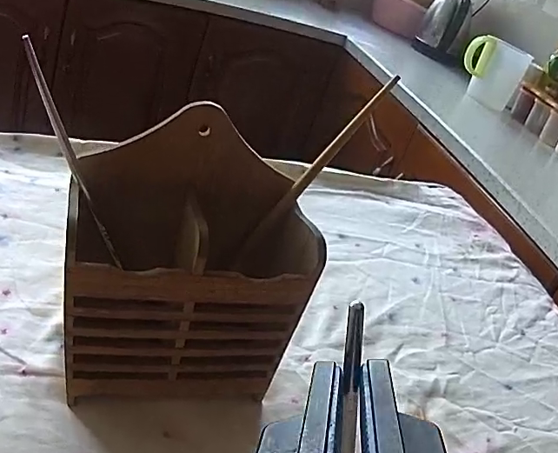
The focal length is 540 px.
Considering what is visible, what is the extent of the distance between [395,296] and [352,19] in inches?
50.95

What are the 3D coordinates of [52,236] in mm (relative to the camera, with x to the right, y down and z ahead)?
(-199, 8, 441)

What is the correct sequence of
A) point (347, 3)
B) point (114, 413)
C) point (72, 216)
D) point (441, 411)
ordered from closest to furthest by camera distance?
point (72, 216)
point (114, 413)
point (441, 411)
point (347, 3)

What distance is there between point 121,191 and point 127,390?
0.415 feet

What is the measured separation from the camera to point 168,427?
0.327m

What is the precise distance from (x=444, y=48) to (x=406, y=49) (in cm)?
12.1

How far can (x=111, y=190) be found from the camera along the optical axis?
11.95 inches

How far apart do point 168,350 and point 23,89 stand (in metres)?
1.153

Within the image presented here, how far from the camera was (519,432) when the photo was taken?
0.409 meters

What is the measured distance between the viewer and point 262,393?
0.367 metres

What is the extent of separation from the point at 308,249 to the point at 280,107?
1.145 meters

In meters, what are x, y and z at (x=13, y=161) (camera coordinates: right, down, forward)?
(-0.281, -0.069, 0.514)

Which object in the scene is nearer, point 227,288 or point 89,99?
point 227,288

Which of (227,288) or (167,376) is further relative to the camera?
(167,376)

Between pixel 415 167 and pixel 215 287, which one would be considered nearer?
pixel 215 287

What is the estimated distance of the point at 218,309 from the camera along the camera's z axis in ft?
1.004

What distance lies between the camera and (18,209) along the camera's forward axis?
454 millimetres

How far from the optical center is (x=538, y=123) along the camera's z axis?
1124 mm

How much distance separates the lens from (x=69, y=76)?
1.231m

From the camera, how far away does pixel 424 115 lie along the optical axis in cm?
97.2

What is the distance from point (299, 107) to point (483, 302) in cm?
96.4

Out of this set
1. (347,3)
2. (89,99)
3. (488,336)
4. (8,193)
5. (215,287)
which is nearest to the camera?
(215,287)

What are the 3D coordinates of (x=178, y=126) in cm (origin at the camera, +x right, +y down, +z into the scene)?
(-5.8, -5.7, 30.2)
